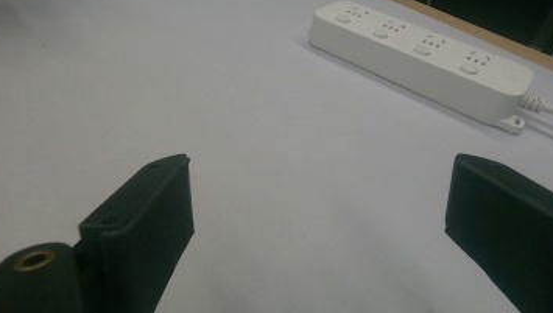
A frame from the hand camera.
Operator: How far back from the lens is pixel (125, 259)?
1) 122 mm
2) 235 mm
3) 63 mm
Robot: 3
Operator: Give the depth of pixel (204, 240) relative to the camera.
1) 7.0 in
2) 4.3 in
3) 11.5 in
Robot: 1
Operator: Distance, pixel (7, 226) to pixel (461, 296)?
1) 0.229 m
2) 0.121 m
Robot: 1
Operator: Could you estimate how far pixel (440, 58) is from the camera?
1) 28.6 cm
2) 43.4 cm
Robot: 1
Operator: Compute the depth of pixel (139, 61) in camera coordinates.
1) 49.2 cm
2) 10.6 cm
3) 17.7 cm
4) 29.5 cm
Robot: 4
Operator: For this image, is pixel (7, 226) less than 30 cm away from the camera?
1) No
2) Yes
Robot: 2
